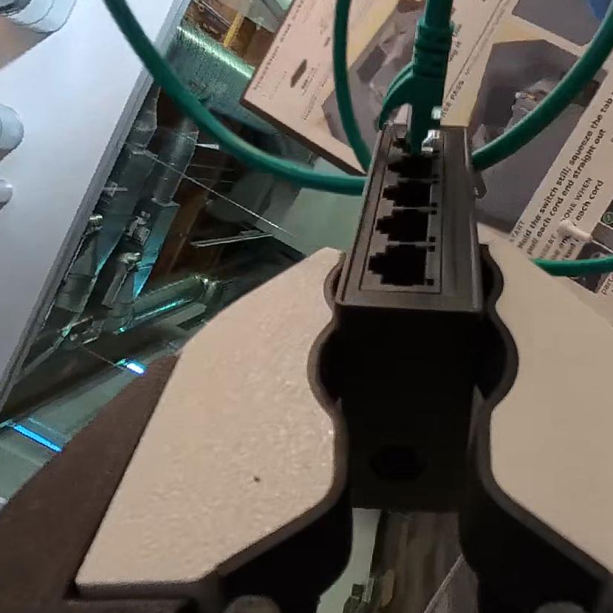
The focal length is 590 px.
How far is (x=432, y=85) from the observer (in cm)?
13.1

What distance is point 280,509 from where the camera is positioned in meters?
0.072

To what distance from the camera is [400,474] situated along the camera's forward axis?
114 mm

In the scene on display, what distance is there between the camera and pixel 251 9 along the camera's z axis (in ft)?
11.984

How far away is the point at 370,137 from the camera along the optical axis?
0.448 m
